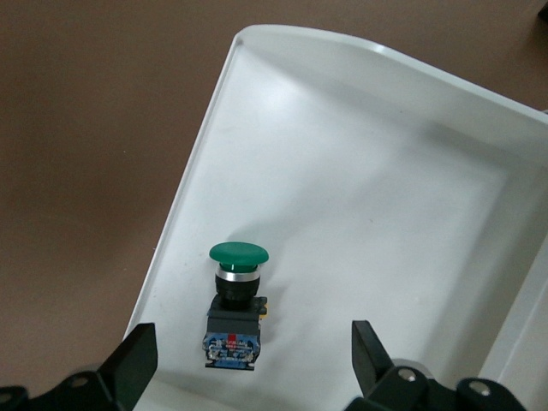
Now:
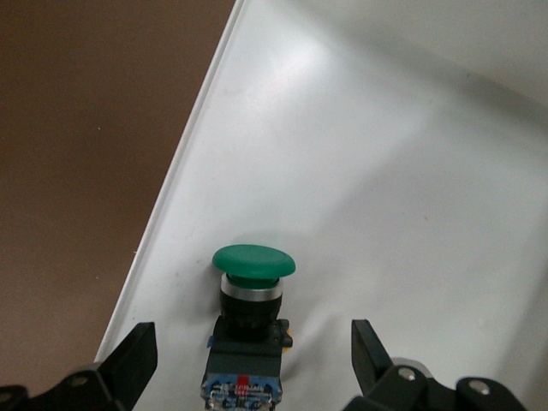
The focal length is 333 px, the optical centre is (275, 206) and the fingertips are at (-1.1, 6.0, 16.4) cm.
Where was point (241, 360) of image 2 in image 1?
[230, 323]
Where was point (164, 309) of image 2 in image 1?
[177, 290]
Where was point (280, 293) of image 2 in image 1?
[258, 275]
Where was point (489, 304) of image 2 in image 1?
[423, 286]
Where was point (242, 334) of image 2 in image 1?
[231, 305]
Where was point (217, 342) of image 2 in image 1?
[214, 311]
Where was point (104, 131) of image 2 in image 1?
[128, 153]
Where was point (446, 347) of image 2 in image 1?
[388, 318]
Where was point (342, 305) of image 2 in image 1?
[306, 285]
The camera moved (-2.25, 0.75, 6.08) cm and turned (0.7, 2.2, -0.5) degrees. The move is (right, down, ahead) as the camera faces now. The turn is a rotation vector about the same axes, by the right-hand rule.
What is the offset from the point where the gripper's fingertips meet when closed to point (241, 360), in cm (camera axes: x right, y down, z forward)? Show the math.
Same point in image 1: (230, 323)
Lens distortion: small
Corrected for the turn = (230, 323) rotated by (-0.7, -2.2, 0.5) degrees = (216, 328)
Shift in y = 328 - 360 = -32 px
Pixels from centre = 328 - 206 = 122 px
Depth = (focal length * move down - pixels from centre * move ahead) / shift = (333 * 0.75 - 122 * 6.08) / (-32) = (249.75 - 741.76) / (-32) = -492.01 / (-32) = 15.4 cm
Right of the camera = (x - centre x) * depth / focal length = (241 - 275) * 15.4 / 333 = -1.6 cm
Down from the camera = (y - centre y) * depth / focal length = (360 - 206) * 15.4 / 333 = 7.1 cm
From the fingertips = (right, down, depth) - fingertips = (-1.6, 7.1, 15.4) - (-1.1, 6.0, 16.4) = (-0.5, 1.1, -1.0) cm
Between the fingers? maybe
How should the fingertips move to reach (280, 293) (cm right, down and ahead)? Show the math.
Same point in image 1: (258, 275)
Lens distortion: small
Corrected for the turn = (258, 275) rotated by (-0.7, -2.2, 0.5) degrees = (244, 279)
Shift in x = 244 - 280 = -36 px
Pixels from centre = 244 - 275 = -31 px
Depth = (focal length * move right - pixels from centre * move ahead) / shift = (333 * (-2.25) - (-31) * 6.08) / (-36) = (-749.25 - (-188.48)) / (-36) = -560.77 / (-36) = 15.6 cm
Right of the camera = (x - centre x) * depth / focal length = (280 - 275) * 15.6 / 333 = 0.2 cm
Down from the camera = (y - centre y) * depth / focal length = (293 - 206) * 15.6 / 333 = 4.1 cm
From the fingertips = (right, down, depth) - fingertips = (0.2, 4.1, 15.6) - (-1.1, 6.0, 16.4) = (1.3, -1.9, -0.8) cm
Between the fingers? no
